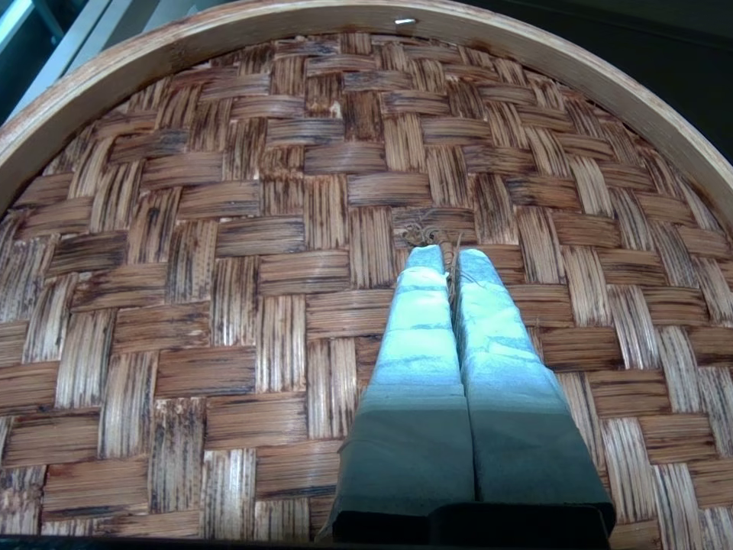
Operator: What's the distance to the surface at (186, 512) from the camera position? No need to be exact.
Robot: around 119 millimeters
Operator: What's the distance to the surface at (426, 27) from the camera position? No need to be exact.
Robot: around 197 millimeters
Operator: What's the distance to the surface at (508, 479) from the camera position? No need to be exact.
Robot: around 70 millimeters
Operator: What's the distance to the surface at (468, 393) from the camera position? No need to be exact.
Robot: around 85 millimeters
